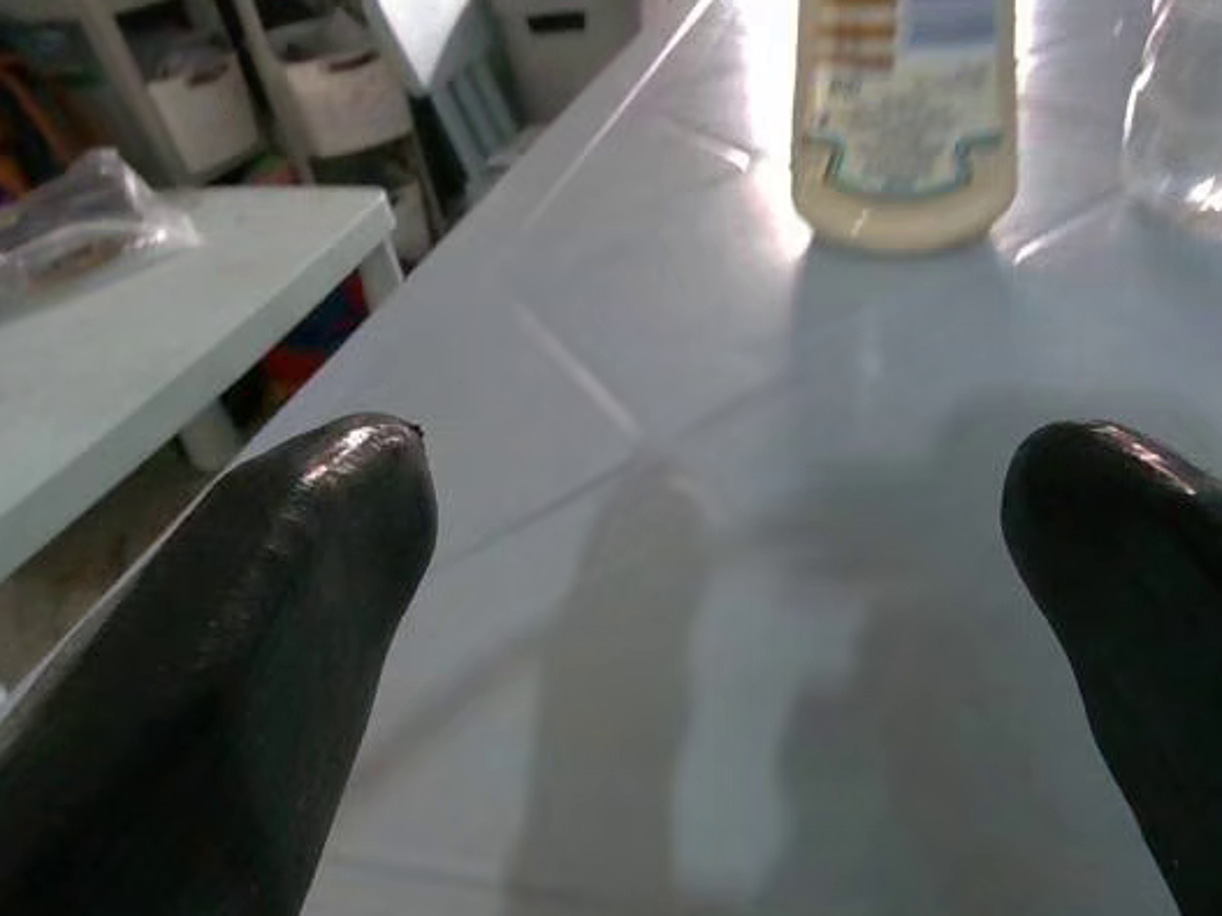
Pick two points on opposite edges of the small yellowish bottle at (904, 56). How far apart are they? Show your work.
Real span ≈ 5.4 cm
Edge pixels: (794, 56), (1014, 56)
Span in the image = 1014 - 794 = 220 px
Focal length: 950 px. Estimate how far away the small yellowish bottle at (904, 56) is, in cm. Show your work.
Distance from the camera = focal length * real span / span in the image = 950 * 5.4 / 220 = 23.3 cm
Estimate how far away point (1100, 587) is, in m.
0.086
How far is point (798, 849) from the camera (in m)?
0.122
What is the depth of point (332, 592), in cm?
7.8
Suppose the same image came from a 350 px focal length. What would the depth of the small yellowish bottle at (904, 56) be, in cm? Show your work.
Distance from the camera = focal length * real span / span in the image = 350 * 5.4 / 220 = 8.6 cm
